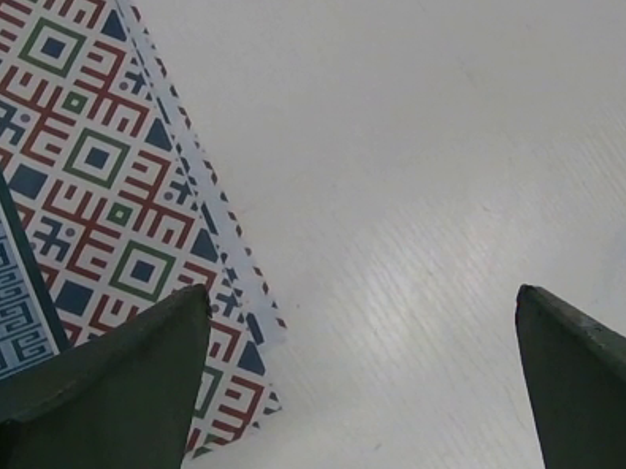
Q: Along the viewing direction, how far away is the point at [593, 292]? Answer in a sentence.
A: It's 34.2 cm away.
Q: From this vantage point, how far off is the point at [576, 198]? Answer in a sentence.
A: I'd say 34.8 cm.
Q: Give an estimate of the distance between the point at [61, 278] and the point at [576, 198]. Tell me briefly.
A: Somewhere around 27.9 cm.
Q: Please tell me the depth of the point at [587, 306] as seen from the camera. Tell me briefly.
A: Maybe 34.1 cm.
